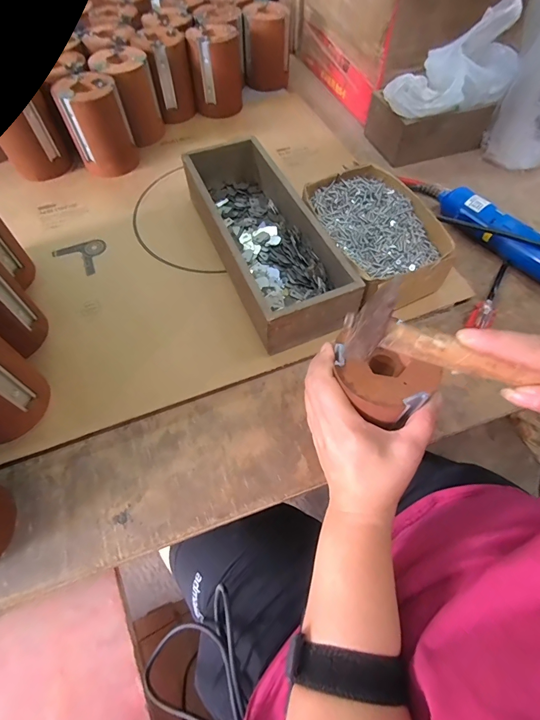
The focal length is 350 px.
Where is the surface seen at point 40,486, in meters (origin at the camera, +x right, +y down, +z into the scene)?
(-0.205, 0.113, 0.313)

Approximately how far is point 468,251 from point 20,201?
1.952 ft

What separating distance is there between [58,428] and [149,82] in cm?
49.6

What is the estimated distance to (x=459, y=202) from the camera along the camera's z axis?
0.45 meters

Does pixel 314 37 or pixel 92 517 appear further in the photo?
pixel 314 37

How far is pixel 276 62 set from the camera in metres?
0.59

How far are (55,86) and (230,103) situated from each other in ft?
0.84

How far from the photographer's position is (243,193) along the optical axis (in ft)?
1.54

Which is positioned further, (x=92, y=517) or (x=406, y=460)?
(x=92, y=517)

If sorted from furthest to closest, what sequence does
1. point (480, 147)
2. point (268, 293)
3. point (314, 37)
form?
point (314, 37)
point (480, 147)
point (268, 293)

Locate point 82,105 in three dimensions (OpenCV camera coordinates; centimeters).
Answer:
(-23.1, -31.2, 43.3)

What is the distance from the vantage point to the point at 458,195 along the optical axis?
0.45 meters

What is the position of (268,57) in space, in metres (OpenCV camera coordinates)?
(-0.002, -0.505, 0.588)

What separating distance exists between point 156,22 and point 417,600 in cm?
79.9

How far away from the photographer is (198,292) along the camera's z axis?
15.86 inches

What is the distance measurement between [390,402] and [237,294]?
220 mm

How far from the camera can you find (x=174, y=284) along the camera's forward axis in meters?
0.41

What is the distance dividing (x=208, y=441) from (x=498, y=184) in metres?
0.54

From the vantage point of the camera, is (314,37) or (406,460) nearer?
(406,460)

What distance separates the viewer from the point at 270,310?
31.4 centimetres

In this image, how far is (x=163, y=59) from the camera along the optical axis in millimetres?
511

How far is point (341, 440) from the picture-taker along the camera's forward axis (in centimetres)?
25.6

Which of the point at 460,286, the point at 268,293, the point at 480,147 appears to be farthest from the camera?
the point at 480,147
